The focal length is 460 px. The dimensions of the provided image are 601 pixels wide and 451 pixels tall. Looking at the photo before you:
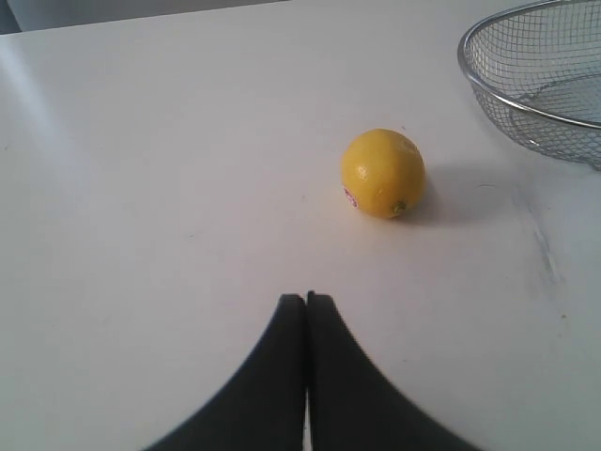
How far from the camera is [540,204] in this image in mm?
319

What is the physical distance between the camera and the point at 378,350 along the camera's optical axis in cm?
24.6

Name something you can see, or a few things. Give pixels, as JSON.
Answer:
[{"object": "basket", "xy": [488, 79]}]

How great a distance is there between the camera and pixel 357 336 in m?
0.25

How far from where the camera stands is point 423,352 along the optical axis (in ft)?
0.80

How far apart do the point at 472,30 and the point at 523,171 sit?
12.7cm

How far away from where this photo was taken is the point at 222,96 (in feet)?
1.55

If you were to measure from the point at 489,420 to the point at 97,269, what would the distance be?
0.24 metres

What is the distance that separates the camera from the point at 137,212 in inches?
13.62

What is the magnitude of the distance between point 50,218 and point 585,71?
48.0 centimetres

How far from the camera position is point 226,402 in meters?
0.07

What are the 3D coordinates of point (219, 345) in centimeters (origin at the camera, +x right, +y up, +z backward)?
(-4.4, -7.8, -25.6)

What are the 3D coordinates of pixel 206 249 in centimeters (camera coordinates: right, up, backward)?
(-6.3, -3.0, -31.1)

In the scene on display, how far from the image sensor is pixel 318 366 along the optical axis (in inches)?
3.27

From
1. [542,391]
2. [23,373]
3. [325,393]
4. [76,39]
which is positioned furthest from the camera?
[76,39]

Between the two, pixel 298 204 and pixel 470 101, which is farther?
pixel 470 101

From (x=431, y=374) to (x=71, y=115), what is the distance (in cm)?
41.4

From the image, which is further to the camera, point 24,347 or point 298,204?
point 298,204
